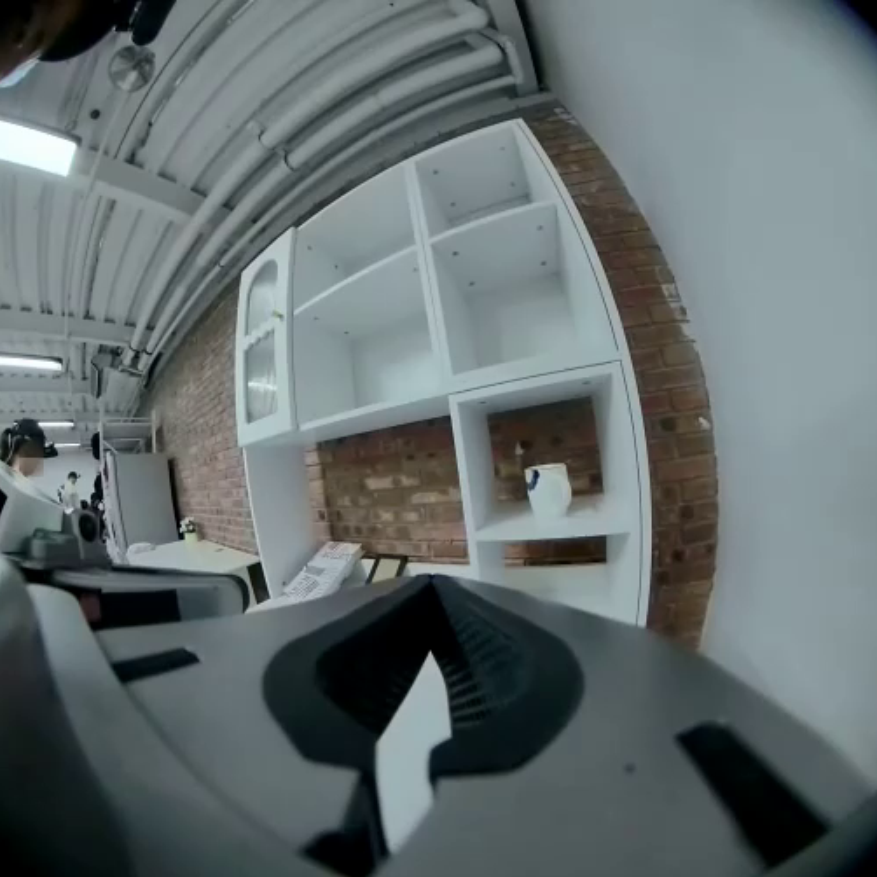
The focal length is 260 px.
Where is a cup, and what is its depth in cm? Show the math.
Position in the image: (549, 490)
Opposite edges: (527, 494), (571, 488)
Span in the image = √((571 - 527)² + (494 - 488)²) = 44 px
Real span ≈ 7.8 cm
Depth = focal length × real span / span in the image = 260 × 7.8 / 44 = 46.1 cm
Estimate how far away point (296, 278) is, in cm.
64.9
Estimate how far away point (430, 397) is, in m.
0.474
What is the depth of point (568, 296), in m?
0.533
